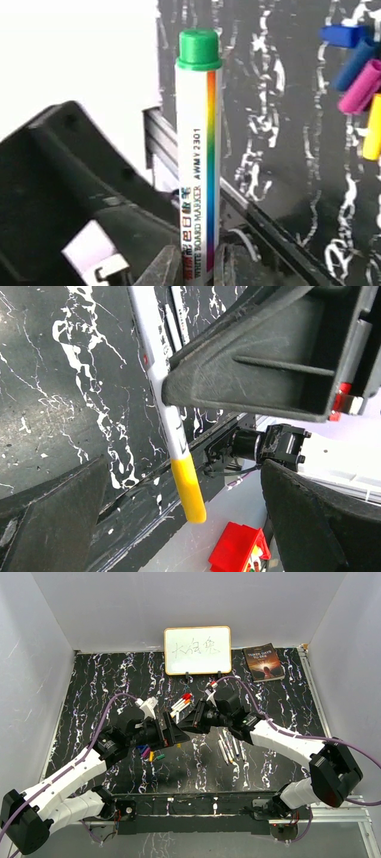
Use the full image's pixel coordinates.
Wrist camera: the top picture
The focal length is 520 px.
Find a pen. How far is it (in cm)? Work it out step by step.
Pixel: (197, 172)
Edges: (179, 241), (217, 241)
Size in pixels = 217 − 179 = 38 px
Physical size ≈ 1.0 cm
Depth = focal length × physical size ÷ size in pixels = 520 × 1.0 ÷ 38 = 13.7 cm
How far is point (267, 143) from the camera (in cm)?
46.1
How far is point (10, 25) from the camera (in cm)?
59.2
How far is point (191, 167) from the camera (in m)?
0.129
